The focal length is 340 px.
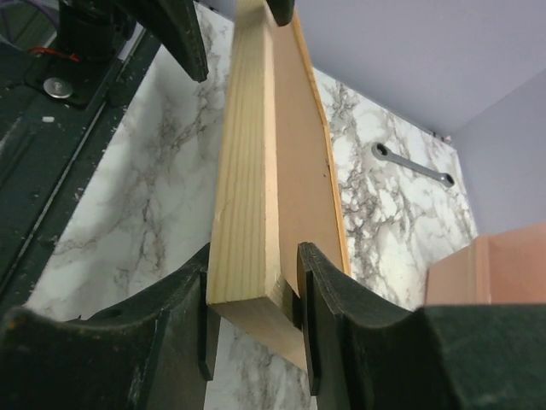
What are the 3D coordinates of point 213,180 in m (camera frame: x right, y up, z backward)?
(-0.084, 0.036, -0.458)

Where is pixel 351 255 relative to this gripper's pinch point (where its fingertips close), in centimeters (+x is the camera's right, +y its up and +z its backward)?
(12.2, -5.6, -36.6)

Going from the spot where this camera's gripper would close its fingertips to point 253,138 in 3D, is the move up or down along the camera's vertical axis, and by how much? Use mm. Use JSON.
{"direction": "up", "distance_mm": 48}

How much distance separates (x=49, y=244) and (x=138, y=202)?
0.10 m

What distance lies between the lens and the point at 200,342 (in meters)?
0.10

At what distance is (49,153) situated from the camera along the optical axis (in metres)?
0.37

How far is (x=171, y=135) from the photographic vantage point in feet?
1.50

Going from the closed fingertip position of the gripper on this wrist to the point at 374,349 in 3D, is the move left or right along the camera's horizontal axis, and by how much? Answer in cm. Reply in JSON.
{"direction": "right", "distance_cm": 2.0}

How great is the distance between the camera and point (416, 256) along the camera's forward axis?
0.59m

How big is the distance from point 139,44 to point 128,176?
0.23 m

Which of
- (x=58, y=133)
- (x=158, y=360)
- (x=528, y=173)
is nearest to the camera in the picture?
(x=158, y=360)

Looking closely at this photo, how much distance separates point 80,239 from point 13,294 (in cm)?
7.3

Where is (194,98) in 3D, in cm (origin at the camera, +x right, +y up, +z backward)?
(-12.2, 16.3, -50.5)

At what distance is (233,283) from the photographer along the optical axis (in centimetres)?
10.6

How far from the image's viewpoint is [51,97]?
0.40 m

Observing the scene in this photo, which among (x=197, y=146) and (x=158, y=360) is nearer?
(x=158, y=360)

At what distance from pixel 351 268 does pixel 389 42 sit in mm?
492

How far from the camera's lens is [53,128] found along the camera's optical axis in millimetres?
386

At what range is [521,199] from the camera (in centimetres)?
66.6

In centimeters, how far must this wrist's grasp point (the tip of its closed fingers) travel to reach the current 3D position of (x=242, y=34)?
13.5

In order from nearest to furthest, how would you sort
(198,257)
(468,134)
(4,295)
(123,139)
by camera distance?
1. (198,257)
2. (4,295)
3. (123,139)
4. (468,134)

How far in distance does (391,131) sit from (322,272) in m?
0.69

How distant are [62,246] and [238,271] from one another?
306mm

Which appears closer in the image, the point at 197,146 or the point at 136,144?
the point at 136,144

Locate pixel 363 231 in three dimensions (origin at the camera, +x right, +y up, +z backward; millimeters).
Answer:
(144, -41, -550)

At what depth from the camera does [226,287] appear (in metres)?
0.11
